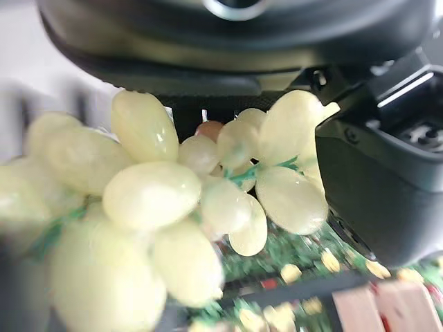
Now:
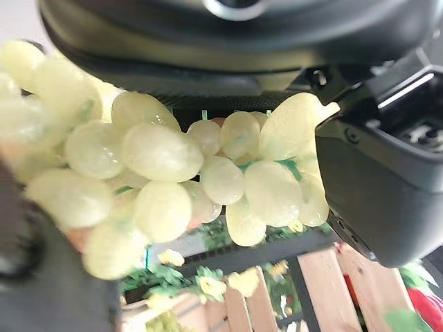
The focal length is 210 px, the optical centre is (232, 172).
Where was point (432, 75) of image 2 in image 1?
on the gripper
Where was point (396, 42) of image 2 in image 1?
on the gripper
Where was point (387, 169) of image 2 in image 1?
on the gripper
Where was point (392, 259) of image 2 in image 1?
on the gripper
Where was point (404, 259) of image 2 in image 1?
on the gripper
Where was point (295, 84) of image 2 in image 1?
on the gripper
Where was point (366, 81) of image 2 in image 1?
on the gripper
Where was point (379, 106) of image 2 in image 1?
on the gripper
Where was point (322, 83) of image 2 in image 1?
on the gripper
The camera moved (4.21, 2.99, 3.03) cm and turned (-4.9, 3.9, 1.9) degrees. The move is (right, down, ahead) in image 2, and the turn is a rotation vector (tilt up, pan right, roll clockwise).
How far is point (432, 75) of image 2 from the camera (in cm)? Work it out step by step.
Match in image 1: it moves with the camera, so can't triangulate
Depth by eye ~ 4.7 cm
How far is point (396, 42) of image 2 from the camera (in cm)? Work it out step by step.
Match in image 1: it moves with the camera, so can't triangulate
Depth by eye ~ 4.3 cm
